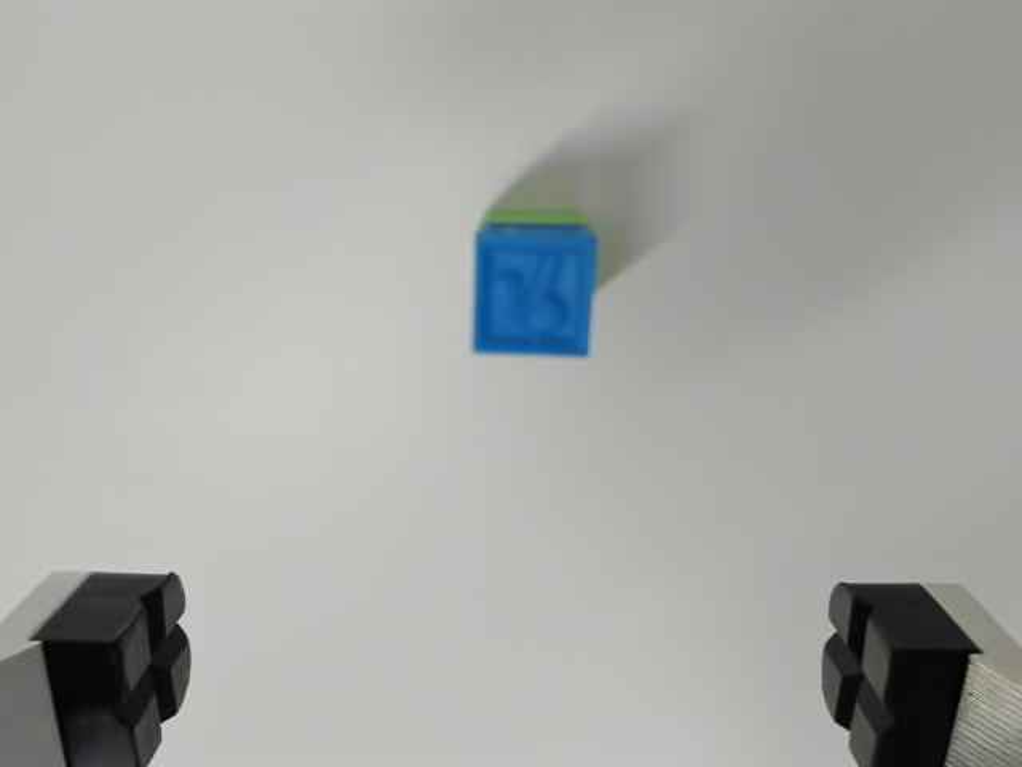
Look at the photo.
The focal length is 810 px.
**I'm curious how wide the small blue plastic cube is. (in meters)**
Approx. 0.052 m.

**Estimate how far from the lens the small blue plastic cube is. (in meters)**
Approx. 0.356 m.

